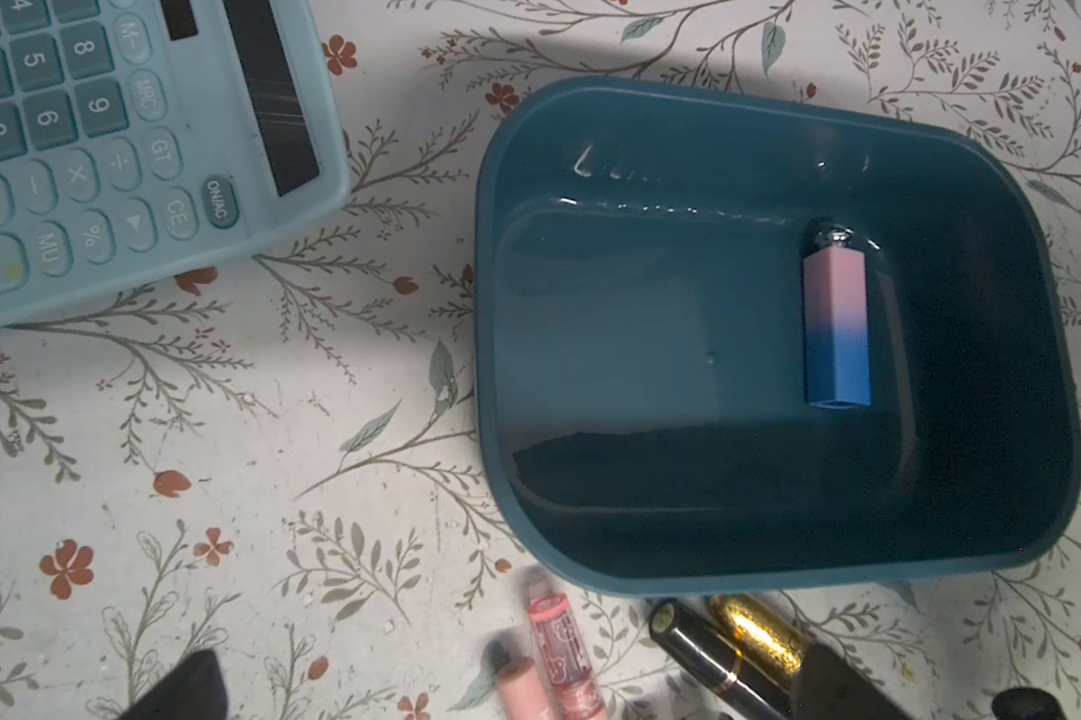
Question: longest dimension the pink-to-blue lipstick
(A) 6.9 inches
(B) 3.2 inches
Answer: B

